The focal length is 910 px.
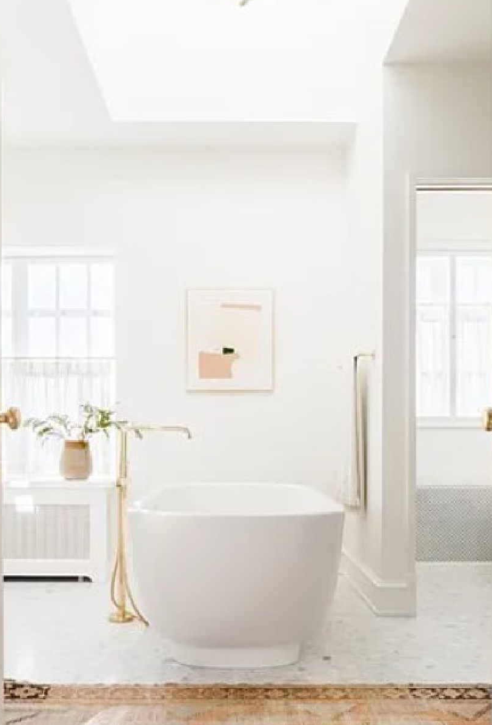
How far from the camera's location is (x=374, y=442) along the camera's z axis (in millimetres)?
4607

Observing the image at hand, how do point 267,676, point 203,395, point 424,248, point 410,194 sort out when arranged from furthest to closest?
point 424,248 > point 203,395 > point 410,194 > point 267,676

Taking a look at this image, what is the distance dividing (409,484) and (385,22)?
2.18 metres

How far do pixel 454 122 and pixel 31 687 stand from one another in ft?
10.4

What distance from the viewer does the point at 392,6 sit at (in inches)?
162

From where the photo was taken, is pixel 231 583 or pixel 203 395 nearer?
pixel 231 583

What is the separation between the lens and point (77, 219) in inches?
222

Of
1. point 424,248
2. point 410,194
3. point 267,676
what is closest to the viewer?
point 267,676

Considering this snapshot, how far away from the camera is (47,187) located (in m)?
5.64

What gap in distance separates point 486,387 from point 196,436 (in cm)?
256

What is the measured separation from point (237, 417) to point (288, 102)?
1.90 meters

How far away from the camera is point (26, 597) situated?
4814mm

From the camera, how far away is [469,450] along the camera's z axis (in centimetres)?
687

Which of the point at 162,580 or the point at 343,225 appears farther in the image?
the point at 343,225

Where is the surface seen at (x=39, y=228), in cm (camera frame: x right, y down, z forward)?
(-128, -83, 562)

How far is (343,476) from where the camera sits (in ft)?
16.4

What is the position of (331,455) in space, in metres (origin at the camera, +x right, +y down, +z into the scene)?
(0.53, 0.58, 5.66)

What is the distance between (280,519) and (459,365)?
396 cm

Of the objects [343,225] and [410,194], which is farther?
[343,225]

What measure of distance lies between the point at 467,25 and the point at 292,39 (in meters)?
1.34

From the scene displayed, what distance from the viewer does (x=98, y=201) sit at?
5651mm

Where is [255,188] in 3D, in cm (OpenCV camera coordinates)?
(6, -109, 569)

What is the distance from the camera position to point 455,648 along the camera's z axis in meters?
3.83
